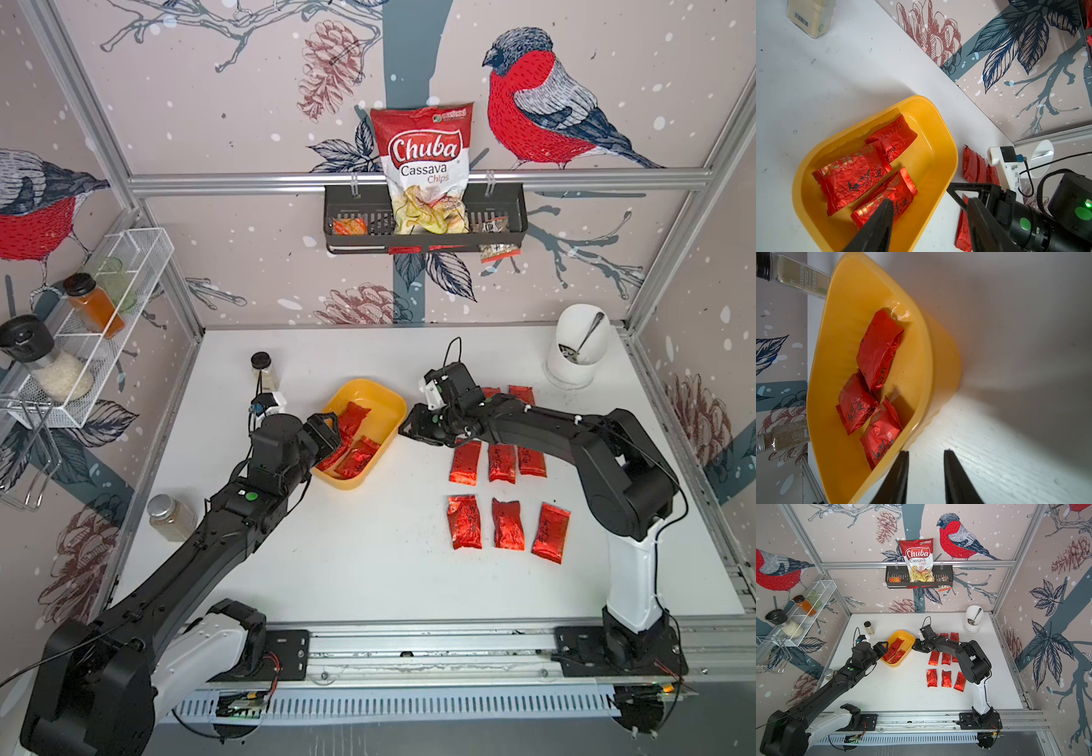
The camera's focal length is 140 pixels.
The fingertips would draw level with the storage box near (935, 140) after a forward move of 8 inches.
